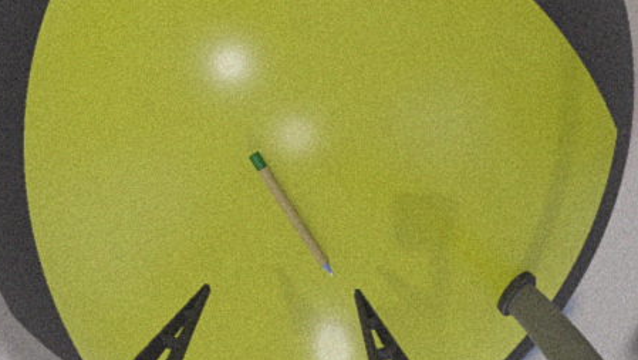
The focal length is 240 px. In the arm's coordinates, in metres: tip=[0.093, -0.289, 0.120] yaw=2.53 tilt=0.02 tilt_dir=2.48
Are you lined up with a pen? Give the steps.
Pen: pixel (289, 209)
Where the gripper would land: (286, 218)
Offset right in the picture ~ 0.003 m
Offset up in the picture ~ 0.013 m
Picture right, in the arm's axes = (cos(yaw), sin(yaw)) = (cos(2.53), sin(2.53)) = (-0.819, 0.574)
Picture up, in the arm's axes = (-sin(yaw), cos(yaw)) = (-0.574, -0.819)
Move = offset right * picture right + offset up * picture up = 0.003 * (-0.819, 0.574) + 0.013 * (-0.574, -0.819) = (-0.010, -0.009) m
New position = tip + move = (0.093, -0.289) + (-0.010, -0.009) = (0.083, -0.298) m
Distance to move = sqrt((-0.010)**2 + (-0.009)**2) = 0.013 m
Lined up (within 0.02 m)? 0.013 < 0.02, so yes
